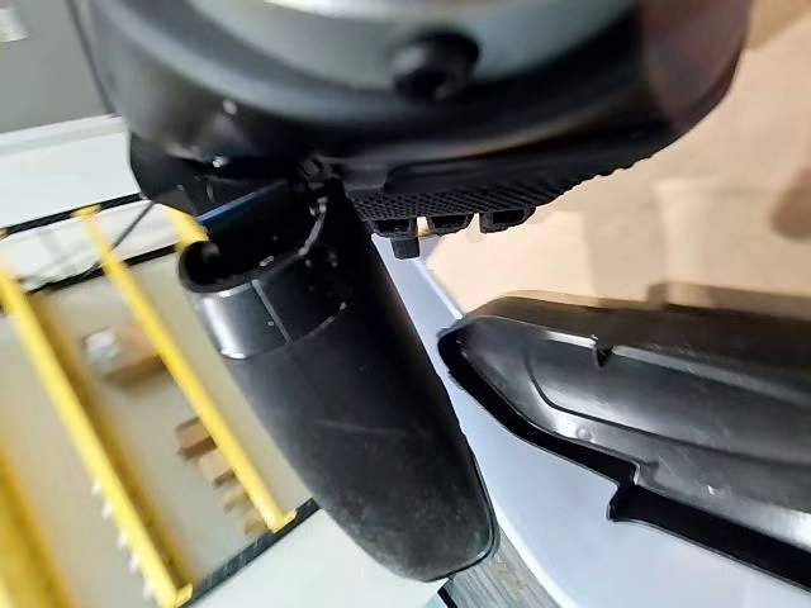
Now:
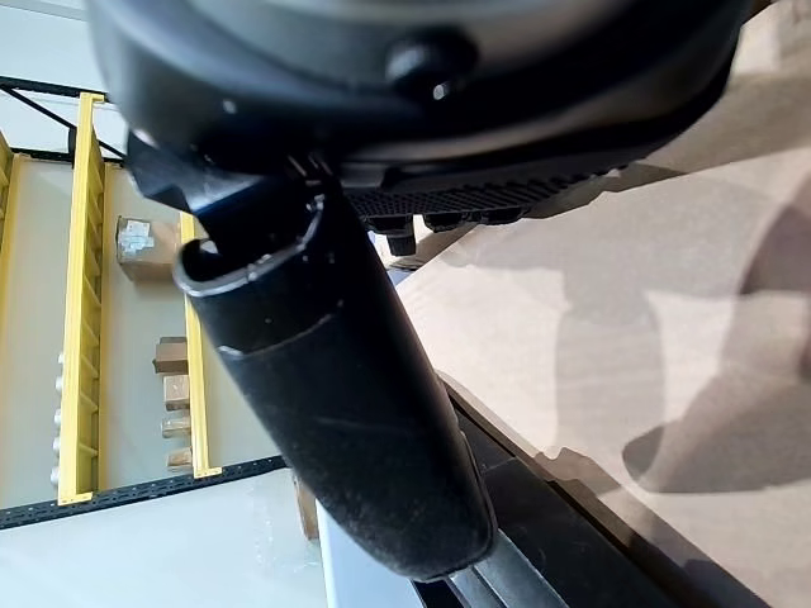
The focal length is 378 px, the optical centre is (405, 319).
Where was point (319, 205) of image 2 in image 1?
on the gripper
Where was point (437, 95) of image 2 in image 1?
on the gripper
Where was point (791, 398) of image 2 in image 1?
out of view
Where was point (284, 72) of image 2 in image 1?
on the gripper
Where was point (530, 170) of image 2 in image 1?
on the gripper
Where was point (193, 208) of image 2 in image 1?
on the gripper
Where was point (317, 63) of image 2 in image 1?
on the gripper
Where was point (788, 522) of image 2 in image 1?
out of view
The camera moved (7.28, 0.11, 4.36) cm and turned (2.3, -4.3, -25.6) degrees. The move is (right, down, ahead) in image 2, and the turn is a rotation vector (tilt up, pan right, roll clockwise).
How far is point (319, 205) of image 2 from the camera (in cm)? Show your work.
Match in image 1: it moves with the camera, so can't triangulate
Depth ≈ 5.2 cm
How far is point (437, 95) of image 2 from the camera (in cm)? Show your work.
Match in image 1: it moves with the camera, so can't triangulate
Depth ≈ 4.6 cm
